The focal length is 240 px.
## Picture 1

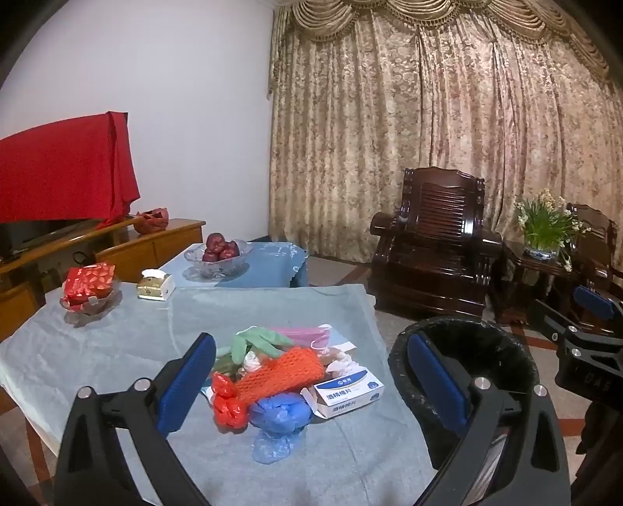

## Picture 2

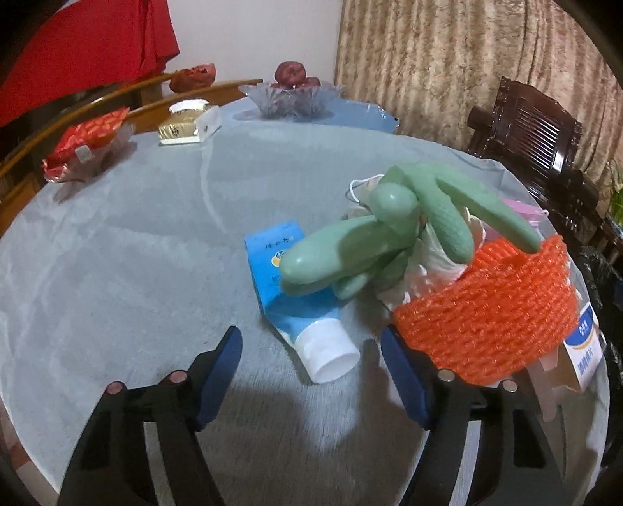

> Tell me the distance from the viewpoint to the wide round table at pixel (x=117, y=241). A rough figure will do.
0.2m
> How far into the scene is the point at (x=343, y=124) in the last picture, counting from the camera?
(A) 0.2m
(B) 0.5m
B
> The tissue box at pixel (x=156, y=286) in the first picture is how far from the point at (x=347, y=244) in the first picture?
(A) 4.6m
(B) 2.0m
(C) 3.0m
B
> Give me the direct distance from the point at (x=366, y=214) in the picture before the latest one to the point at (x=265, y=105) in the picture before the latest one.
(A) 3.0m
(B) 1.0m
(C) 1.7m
C
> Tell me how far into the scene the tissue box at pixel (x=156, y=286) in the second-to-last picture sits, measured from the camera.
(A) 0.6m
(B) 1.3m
A
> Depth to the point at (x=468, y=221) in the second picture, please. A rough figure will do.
0.1m
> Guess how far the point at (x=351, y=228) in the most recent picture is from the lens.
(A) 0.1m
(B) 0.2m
A
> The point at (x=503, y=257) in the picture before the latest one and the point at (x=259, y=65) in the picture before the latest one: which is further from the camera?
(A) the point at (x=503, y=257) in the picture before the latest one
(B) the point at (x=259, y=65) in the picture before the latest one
B
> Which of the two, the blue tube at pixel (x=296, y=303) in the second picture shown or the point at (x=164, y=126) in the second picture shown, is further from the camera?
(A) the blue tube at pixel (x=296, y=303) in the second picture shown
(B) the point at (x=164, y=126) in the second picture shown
B
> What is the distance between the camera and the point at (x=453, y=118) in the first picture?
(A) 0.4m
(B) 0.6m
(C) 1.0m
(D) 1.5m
D
